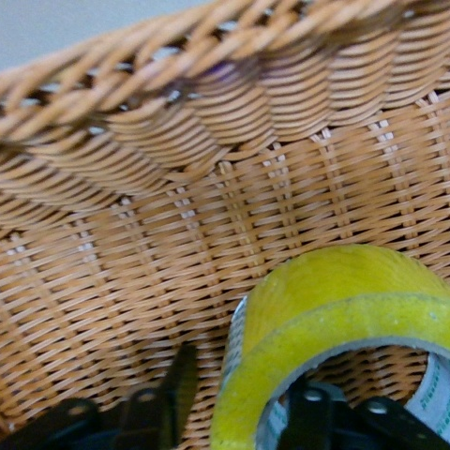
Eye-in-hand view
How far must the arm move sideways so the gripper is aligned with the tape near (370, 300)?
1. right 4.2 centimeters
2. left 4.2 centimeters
1.

